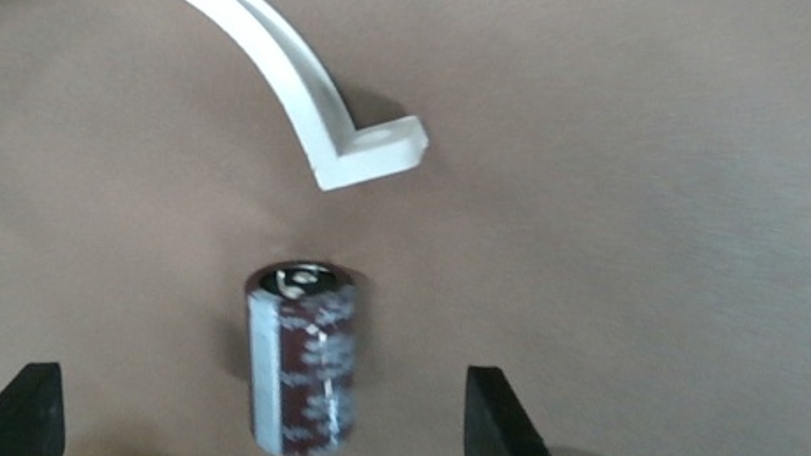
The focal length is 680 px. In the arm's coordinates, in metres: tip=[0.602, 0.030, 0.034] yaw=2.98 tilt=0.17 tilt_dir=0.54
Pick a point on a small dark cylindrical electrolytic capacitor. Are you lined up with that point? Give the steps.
Small dark cylindrical electrolytic capacitor: at (303, 360)
Spot straight below the gripper: (275, 369)
Offset right in the image ~ 0.008 m
Offset up in the image ~ 0.002 m
Image right, in the arm's axes = (cos(yaw), sin(yaw)) = (cos(2.98), sin(2.98)) = (-0.987, 0.161)
Image up, in the arm's axes = (-sin(yaw), cos(yaw)) = (-0.161, -0.987)
Move = offset right * image right + offset up * image up = 0.008 * (-0.987, 0.161) + 0.002 * (-0.161, -0.987) = (-0.008, -0.001) m
New position = tip + move = (0.602, 0.030) + (-0.008, -0.001) = (0.594, 0.029) m
Distance to move = sqrt((-0.008)**2 + (-0.001)**2) = 0.008 m
Lined up (within 0.02 m)? 0.008 < 0.02, so yes
